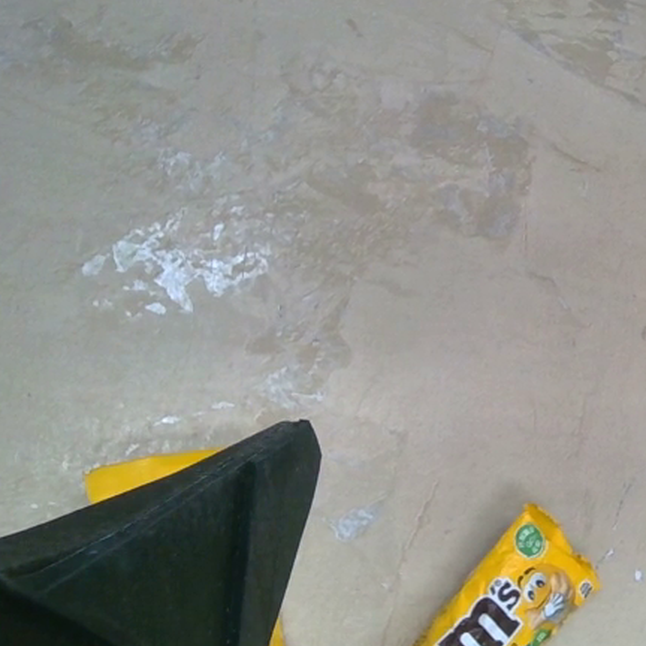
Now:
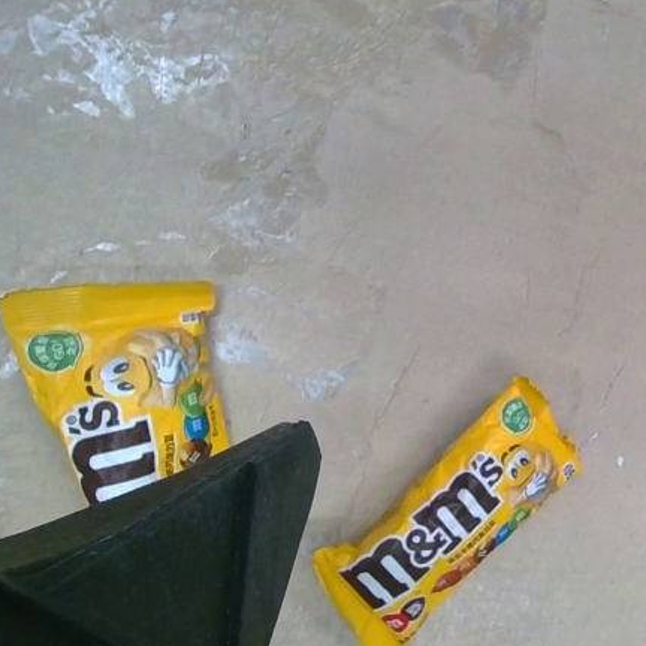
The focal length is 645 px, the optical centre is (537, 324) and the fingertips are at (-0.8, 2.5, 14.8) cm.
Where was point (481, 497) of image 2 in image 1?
[501, 621]
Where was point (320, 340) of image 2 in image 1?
[350, 484]
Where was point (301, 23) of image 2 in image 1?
[324, 217]
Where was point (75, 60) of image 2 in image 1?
[147, 271]
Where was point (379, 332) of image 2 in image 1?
[402, 472]
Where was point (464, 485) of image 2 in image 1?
[484, 610]
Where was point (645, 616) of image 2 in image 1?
out of view
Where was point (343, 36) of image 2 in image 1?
[359, 222]
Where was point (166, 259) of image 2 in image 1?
[218, 425]
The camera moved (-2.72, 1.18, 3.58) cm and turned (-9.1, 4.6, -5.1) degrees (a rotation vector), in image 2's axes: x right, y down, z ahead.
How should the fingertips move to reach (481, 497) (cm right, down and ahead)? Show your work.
Same point in image 1: (501, 621)
Lens distortion: small
Corrected for the turn = (501, 621) rotated by (9.1, -4.6, 5.1) degrees = (432, 500)
Shift in x = 432 - 481 = -49 px
Pixels from centre = 432 - 537 = -105 px
Depth = (focal length * move right - pixels from centre * move ahead) / shift = (645 * (-2.72) - (-105) * 3.58) / (-49) = (-1754.4 - (-375.9)) / (-49) = -1378.5 / (-49) = 28.1 cm
Right of the camera = (x - centre x) * depth / focal length = (481 - 537) * 28.1 / 645 = -2.4 cm
Down from the camera = (y - centre y) * depth / focal length = (497 - 324) * 28.1 / 645 = 7.5 cm
From the fingertips = (right, down, depth) - fingertips = (-2.4, 7.5, 28.1) - (-0.8, 2.5, 14.8) = (-1.6, 5.0, 13.3) cm
Between the fingers? no
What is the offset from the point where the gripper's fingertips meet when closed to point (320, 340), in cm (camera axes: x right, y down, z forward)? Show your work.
Same point in image 1: (350, 484)
Lens distortion: small
Corrected for the turn = (350, 484) rotated by (9.1, -4.6, 5.1) degrees = (289, 362)
Shift in x = 289 - 320 = -31 px
Pixels from centre = 289 - 537 = -248 px
Depth = (focal length * move right - pixels from centre * move ahead) / shift = (645 * (-2.72) - (-248) * 3.58) / (-31) = (-1754.4 - (-887.84)) / (-31) = -866.56 / (-31) = 28.0 cm
Right of the camera = (x - centre x) * depth / focal length = (320 - 537) * 28.0 / 645 = -9.4 cm
Down from the camera = (y - centre y) * depth / focal length = (340 - 324) * 28.0 / 645 = 0.7 cm
From the fingertips = (right, down, depth) - fingertips = (-9.4, 0.7, 28.0) - (-0.8, 2.5, 14.8) = (-8.6, -1.8, 13.2) cm
Between the fingers? no
